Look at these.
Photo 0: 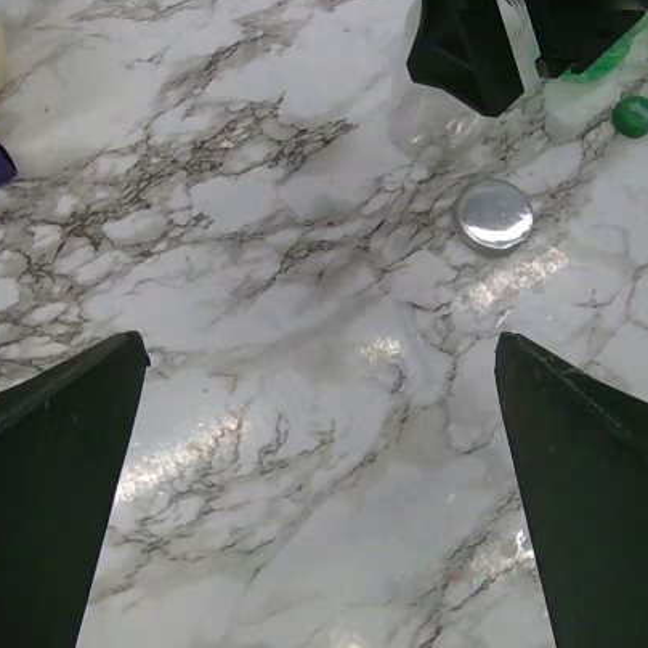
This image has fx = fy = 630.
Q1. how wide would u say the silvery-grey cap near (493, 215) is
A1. approx. 53 millimeters

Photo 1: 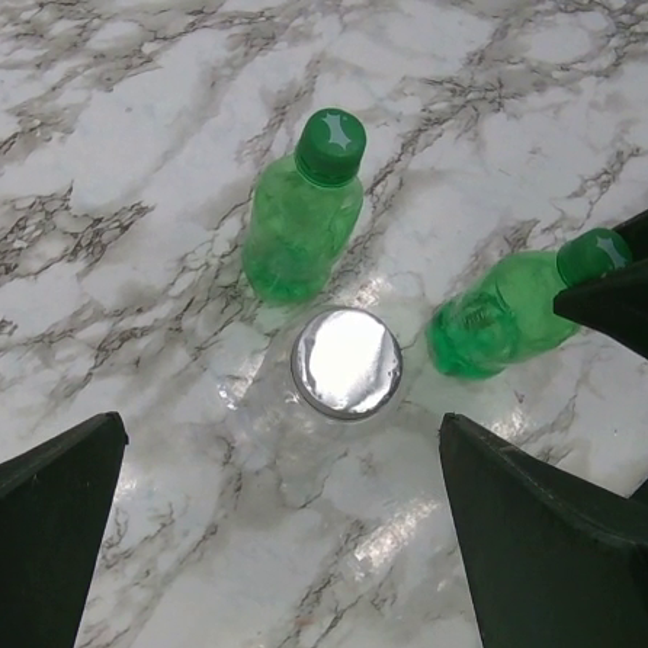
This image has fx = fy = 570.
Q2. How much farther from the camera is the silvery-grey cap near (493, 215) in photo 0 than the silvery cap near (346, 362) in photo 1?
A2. 161 millimeters

